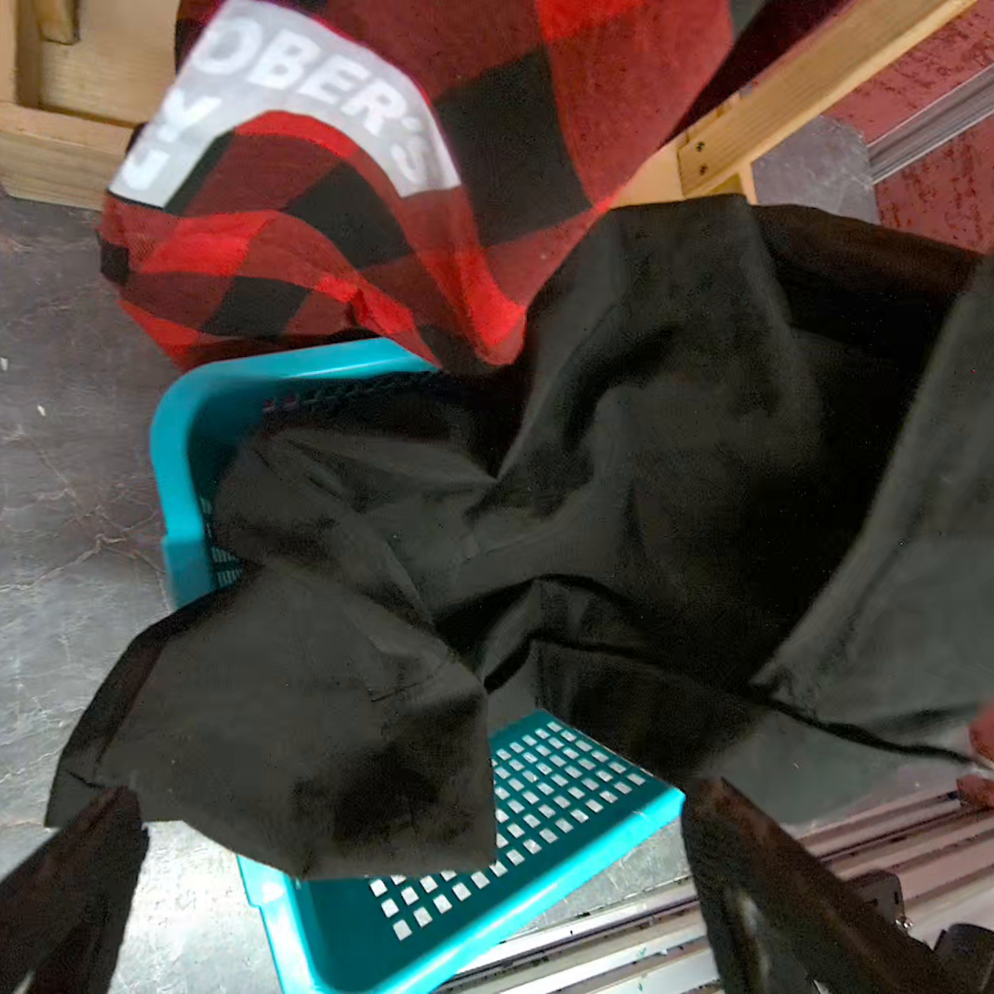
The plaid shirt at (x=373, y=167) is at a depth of 16.8 centimeters.
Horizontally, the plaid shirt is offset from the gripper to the left.
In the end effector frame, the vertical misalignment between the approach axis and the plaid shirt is 9.4 centimeters up.
